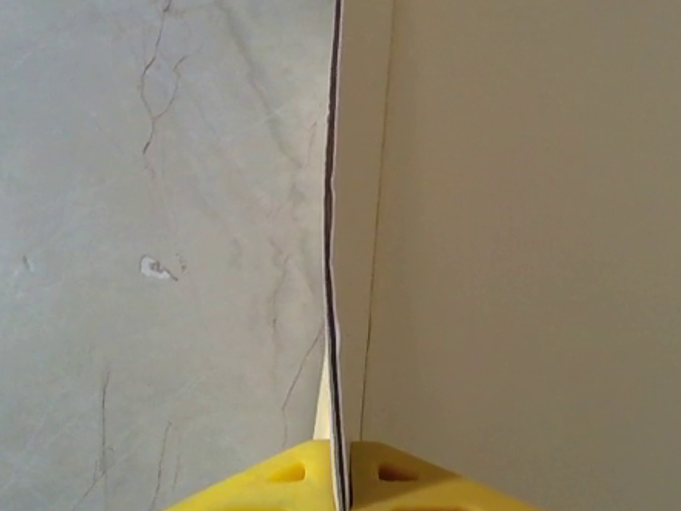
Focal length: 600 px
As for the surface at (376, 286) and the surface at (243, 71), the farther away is the surface at (243, 71).
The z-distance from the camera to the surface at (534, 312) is 15.8 centimetres.
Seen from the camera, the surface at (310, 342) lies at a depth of 17.7 centimetres.
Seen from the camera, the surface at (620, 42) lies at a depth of 17.4 centimetres.
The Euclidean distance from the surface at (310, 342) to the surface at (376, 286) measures 3.8 centimetres.
